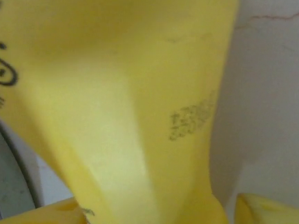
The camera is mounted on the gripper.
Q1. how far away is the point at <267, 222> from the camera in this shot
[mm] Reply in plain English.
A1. The point at <267, 222> appears at a camera distance of 68 millimeters.

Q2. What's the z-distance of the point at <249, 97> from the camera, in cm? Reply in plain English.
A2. In camera coordinates, the point at <249, 97> has a depth of 8.8 centimeters.

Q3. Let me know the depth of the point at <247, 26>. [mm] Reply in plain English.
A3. Along the camera's viewing axis, the point at <247, 26> is 83 millimeters out.

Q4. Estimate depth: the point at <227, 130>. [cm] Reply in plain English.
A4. From the lens, the point at <227, 130> is about 9.2 centimeters away.

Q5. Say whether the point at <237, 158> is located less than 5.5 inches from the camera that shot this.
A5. yep

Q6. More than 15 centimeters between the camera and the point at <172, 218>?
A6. nope

